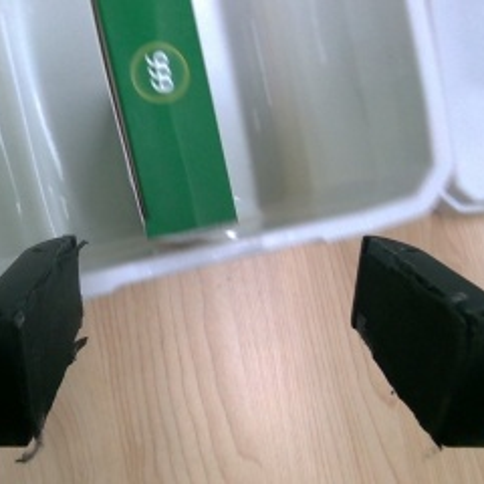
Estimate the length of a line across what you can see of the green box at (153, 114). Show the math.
Physical size ≈ 2.7 cm
Edges: (118, 122), (212, 102)
Size in pixels = √((212 − 118)² + (122 − 102)²) = 96 px
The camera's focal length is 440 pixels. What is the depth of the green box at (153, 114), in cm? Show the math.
Depth = focal length × physical size ÷ size in pixels = 440 × 2.7 ÷ 96 = 12.4 cm
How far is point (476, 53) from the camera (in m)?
0.255
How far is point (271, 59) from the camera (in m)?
0.272
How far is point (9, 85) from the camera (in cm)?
25.8
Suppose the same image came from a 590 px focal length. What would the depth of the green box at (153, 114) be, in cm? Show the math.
Depth = focal length × physical size ÷ size in pixels = 590 × 2.7 ÷ 96 = 16.6 cm
